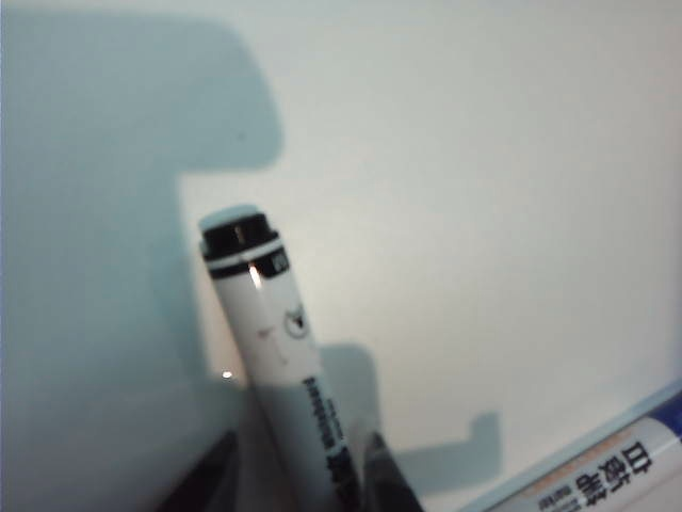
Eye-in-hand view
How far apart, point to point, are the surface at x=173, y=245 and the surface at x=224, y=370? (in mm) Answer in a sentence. The 3D distance between the surface at x=173, y=245 and the surface at x=224, y=370 comes to 29 millimetres.
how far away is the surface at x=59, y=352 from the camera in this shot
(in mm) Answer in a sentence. The picture puts the surface at x=59, y=352 at a depth of 98 millimetres.
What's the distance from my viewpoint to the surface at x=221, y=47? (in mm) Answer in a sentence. Seen from the camera, the surface at x=221, y=47 lies at a depth of 100 millimetres.
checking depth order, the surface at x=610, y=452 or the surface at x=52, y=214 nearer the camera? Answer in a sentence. Looking at the surface at x=610, y=452 and the surface at x=52, y=214, what sits nearer the lens is the surface at x=52, y=214.
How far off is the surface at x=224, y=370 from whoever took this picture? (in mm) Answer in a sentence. The depth of the surface at x=224, y=370 is 107 millimetres.
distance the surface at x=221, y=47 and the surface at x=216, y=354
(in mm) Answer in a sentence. In the real scene, the surface at x=221, y=47 and the surface at x=216, y=354 are separated by 65 millimetres, point to point.
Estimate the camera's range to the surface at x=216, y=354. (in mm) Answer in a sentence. The z-distance from the camera to the surface at x=216, y=354 is 106 millimetres.
